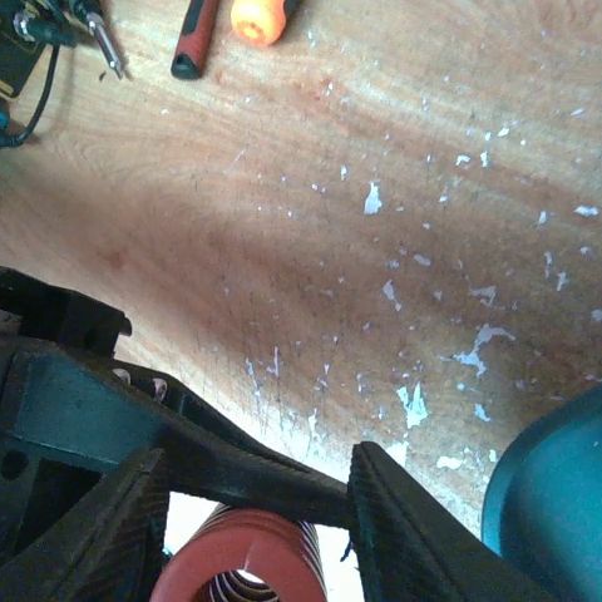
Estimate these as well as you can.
my fingertips and the large red spring @ x=247, y=554: how far apart? A rough figure will do.
=> about 2 cm
